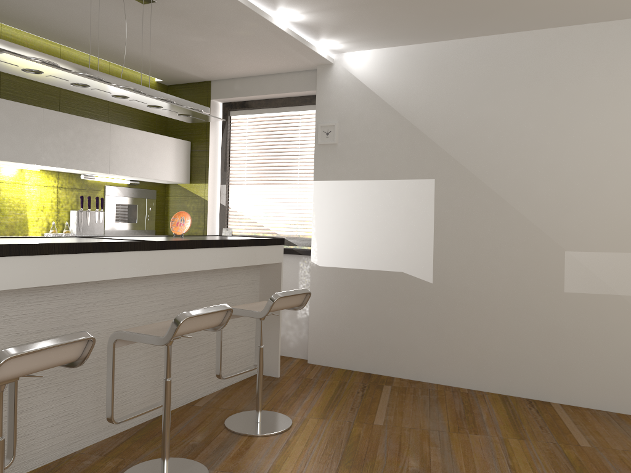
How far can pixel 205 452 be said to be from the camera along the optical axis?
9.75ft

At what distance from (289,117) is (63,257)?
12.5m

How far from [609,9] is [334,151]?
2269 millimetres

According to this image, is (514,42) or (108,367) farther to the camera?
(514,42)

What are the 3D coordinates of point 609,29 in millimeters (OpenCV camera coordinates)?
(2070, -1454, 3844)

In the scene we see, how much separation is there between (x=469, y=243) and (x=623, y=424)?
1.59 meters

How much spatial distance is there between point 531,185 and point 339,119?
5.56 feet

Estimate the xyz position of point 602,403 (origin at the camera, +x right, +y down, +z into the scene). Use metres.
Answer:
(2.04, 1.18, 3.88)

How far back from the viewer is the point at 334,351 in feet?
15.8

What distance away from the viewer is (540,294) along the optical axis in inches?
160

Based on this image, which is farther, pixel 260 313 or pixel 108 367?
pixel 260 313

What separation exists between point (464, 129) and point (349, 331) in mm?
1938

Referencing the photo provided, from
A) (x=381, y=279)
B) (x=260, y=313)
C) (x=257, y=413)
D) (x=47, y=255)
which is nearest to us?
(x=47, y=255)

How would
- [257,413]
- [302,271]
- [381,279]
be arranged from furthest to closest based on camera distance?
[302,271] > [381,279] > [257,413]

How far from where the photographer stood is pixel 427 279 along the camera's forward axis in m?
4.43

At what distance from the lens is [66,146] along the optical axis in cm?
428

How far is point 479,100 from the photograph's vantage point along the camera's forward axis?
424cm

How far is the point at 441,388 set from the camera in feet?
14.1

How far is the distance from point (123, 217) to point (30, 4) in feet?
6.93

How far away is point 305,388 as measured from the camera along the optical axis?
4.16 metres

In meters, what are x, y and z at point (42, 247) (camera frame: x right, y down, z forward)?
(-1.23, 0.05, 2.47)

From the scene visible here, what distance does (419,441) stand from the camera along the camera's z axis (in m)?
3.22

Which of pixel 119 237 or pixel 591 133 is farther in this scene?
pixel 591 133
